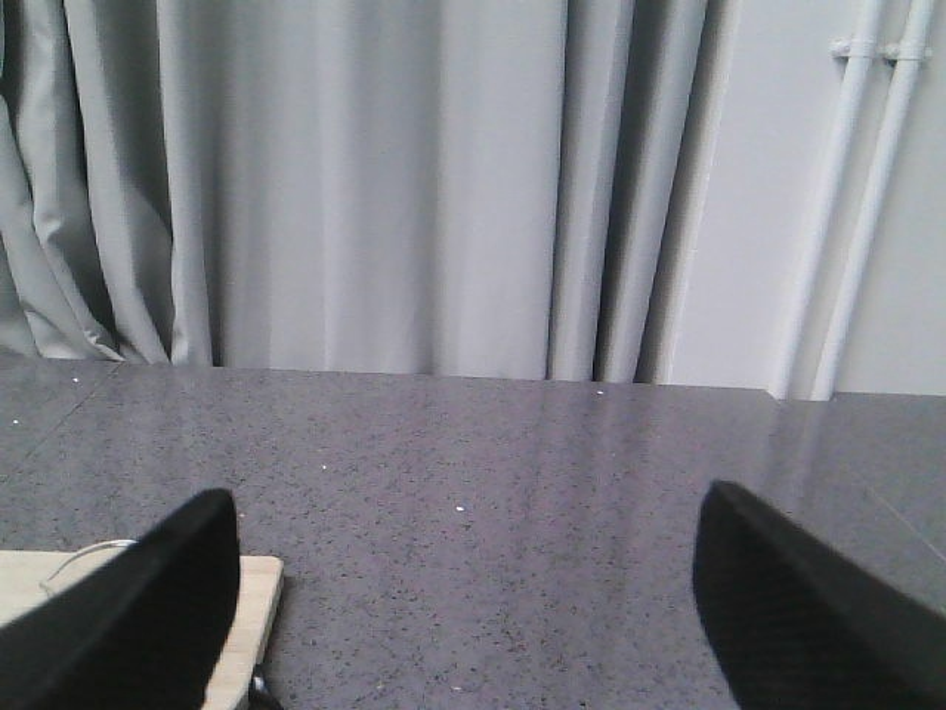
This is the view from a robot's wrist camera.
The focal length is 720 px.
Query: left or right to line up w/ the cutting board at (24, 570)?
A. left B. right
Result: A
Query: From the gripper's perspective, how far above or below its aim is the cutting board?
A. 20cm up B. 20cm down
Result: B
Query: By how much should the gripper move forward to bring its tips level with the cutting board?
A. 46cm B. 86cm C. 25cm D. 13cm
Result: C
